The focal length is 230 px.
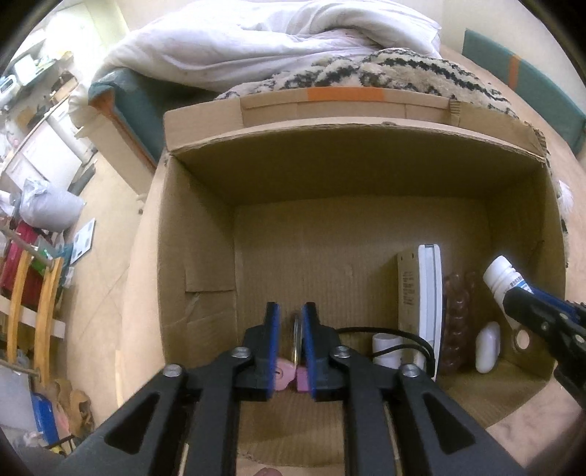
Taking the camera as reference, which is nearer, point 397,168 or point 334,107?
point 397,168

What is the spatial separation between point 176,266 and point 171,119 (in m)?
0.094

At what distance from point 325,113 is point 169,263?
24.7 cm

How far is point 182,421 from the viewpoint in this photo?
0.051 m

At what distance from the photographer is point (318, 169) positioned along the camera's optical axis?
0.147 meters

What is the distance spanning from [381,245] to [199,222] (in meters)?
0.152

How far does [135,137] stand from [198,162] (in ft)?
1.173

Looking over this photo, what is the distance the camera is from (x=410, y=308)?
15.4 cm

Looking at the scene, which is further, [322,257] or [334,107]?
[334,107]

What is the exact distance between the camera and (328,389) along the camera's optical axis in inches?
2.50

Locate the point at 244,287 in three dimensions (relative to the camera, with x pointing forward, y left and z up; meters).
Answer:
(0.203, 0.042, -0.035)

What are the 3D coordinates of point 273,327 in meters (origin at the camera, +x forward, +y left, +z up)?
(0.097, 0.008, -0.035)

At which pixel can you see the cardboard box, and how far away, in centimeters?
(366,171), 15.0 centimeters

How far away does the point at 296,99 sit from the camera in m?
0.238

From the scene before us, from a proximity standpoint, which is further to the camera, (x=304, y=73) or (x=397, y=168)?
(x=304, y=73)

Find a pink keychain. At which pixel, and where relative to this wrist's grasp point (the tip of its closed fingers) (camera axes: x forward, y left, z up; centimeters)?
(287, 376), offset (4.4, 0.2, -7.6)

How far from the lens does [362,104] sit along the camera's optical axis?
233 mm

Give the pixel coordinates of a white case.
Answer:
(488,346)

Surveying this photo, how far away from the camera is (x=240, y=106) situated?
246 mm

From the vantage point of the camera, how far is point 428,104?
21.6 cm
